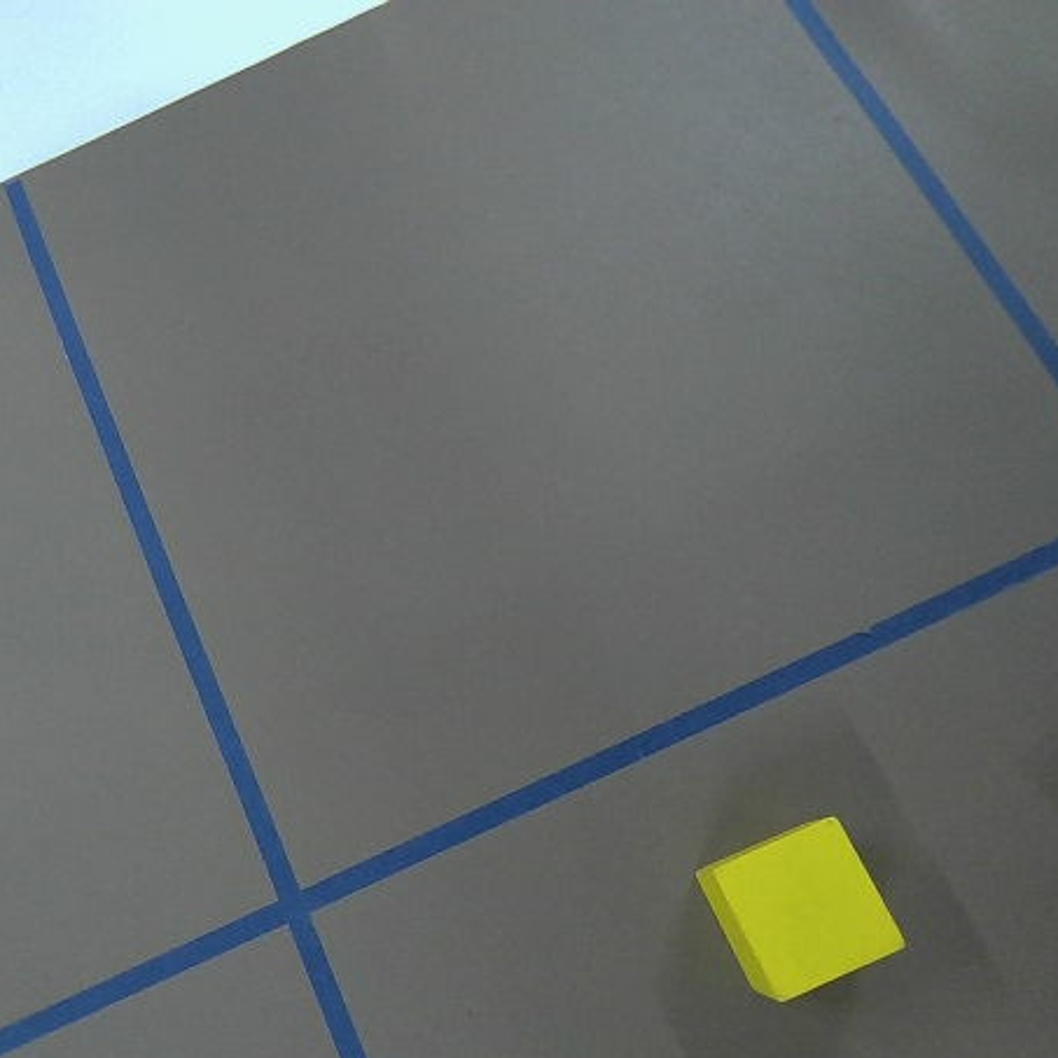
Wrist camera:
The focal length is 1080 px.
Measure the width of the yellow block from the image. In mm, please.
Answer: 55mm
